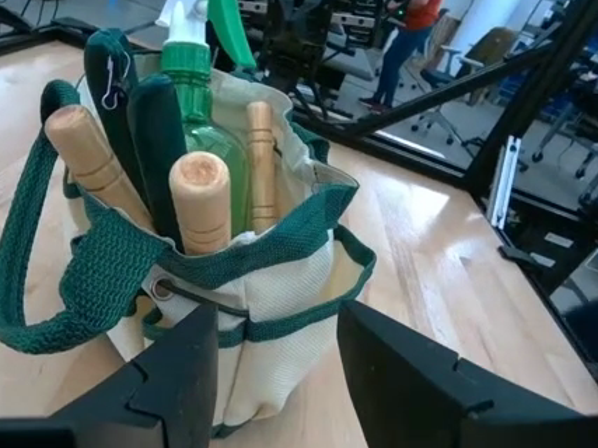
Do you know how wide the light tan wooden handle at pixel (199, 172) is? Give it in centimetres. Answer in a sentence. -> The breadth of the light tan wooden handle at pixel (199, 172) is about 1.6 cm.
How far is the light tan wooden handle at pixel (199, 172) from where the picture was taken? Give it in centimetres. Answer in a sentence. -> Relative to the camera, the light tan wooden handle at pixel (199, 172) sits at a depth of 12.2 cm.
